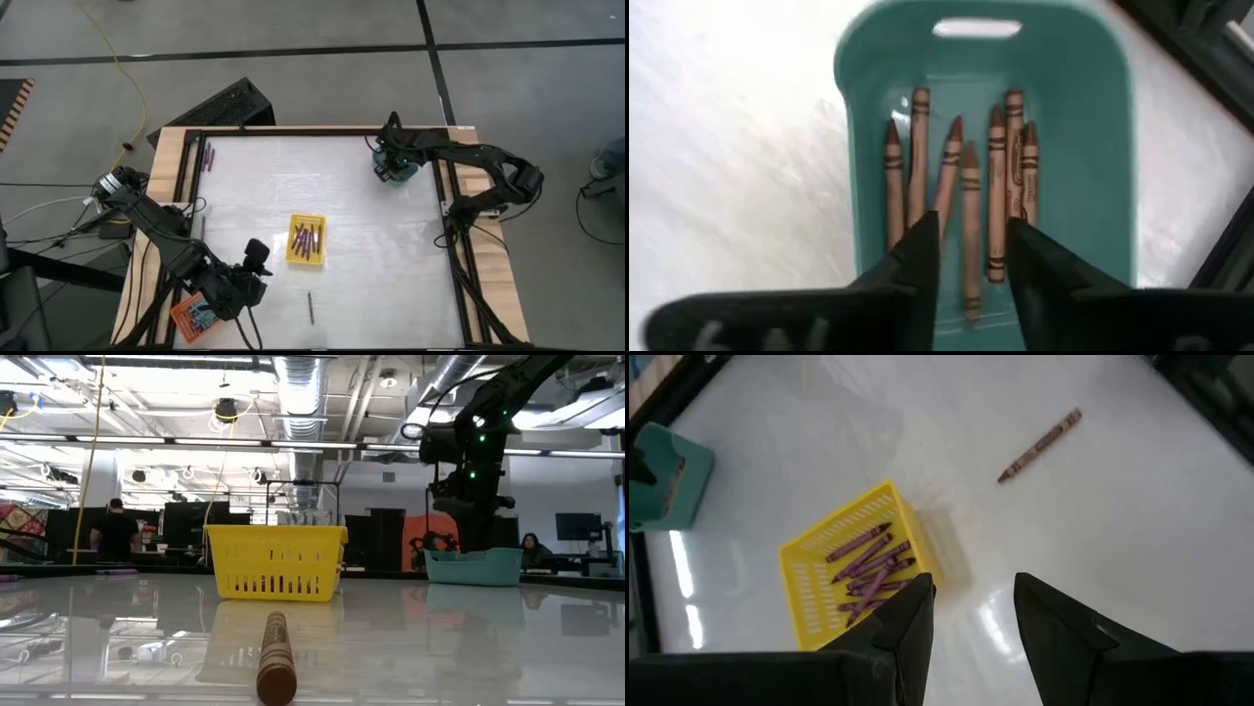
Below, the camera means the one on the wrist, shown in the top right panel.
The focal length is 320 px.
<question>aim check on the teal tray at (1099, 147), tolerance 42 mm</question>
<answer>No.</answer>
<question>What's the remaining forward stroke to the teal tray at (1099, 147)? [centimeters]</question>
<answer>2.5</answer>
